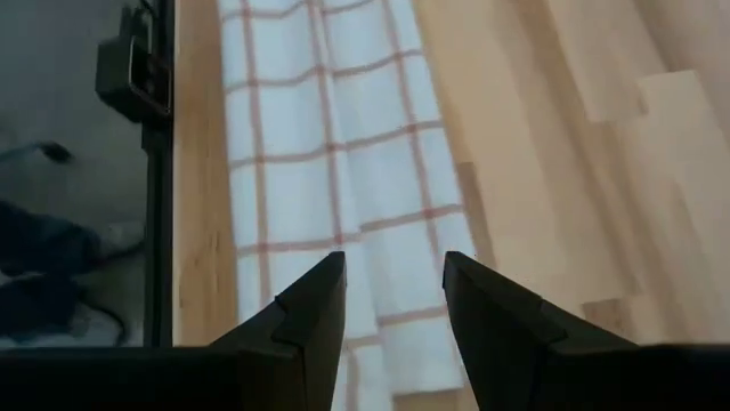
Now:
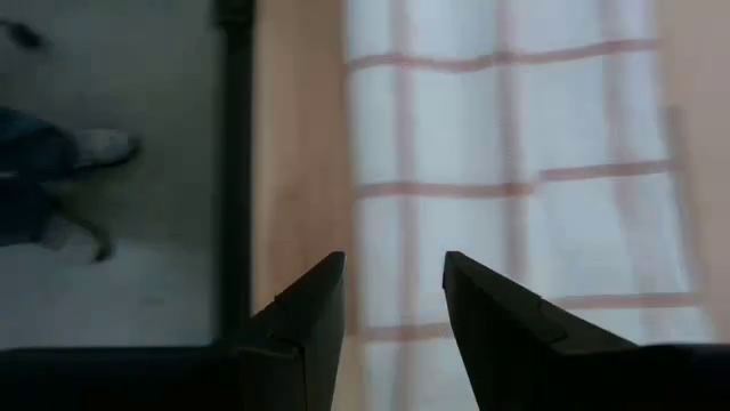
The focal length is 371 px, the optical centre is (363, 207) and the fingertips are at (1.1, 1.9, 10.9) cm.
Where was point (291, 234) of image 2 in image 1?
[197, 293]
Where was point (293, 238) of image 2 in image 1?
[199, 296]
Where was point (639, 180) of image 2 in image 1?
[441, 220]
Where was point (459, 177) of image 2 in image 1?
[302, 235]
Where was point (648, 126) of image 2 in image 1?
[446, 176]
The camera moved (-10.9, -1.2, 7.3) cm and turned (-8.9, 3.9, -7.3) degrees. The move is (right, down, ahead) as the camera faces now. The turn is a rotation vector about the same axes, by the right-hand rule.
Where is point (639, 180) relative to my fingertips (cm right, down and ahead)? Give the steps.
Match in image 1: (441, 220)
Lens distortion: small
Without the rotation = (441, 220) rotated by (8.9, -3.9, 7.3) degrees = (417, 171)
Shift in x = 417 - 639 = -222 px
Pixels from centre = 417 - 363 = 54 px
Depth = (focal length × move right - pixels from centre × move ahead) / shift = (371 × (-10.9) - 54 × 7.3) / (-222) = (-4043.9 - 394.2) / (-222) = -4438.1 / (-222) = 20.0 cm
Right of the camera ≈ 15.1 cm
Down from the camera ≈ -1.4 cm
Offset = (right, down, depth) - fingertips = (15.1, -1.4, 20.0) - (1.1, 1.9, 10.9) = (14.0, -3.3, 9.1) cm
If I closed now, would that point be between the fingertips? no
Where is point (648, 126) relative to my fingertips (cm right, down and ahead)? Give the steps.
Match in image 1: (446, 176)
Lens distortion: small
Without the rotation = (446, 176) rotated by (8.9, -3.9, 7.3) degrees = (428, 127)
Shift in x = 428 - 648 = -220 px
Pixels from centre = 428 - 363 = 65 px
Depth = (focal length × move right - pixels from centre × move ahead) / shift = (371 × (-10.9) - 65 × 7.3) / (-220) = (-4043.9 - 474.5) / (-220) = -4518.4 / (-220) = 20.5 cm
Right of the camera ≈ 16.0 cm
Down from the camera ≈ -4.5 cm
Offset = (right, down, depth) - fingertips = (16.0, -4.5, 20.5) - (1.1, 1.9, 10.9) = (14.9, -6.4, 9.6) cm
If I closed now, would that point be between the fingertips? no
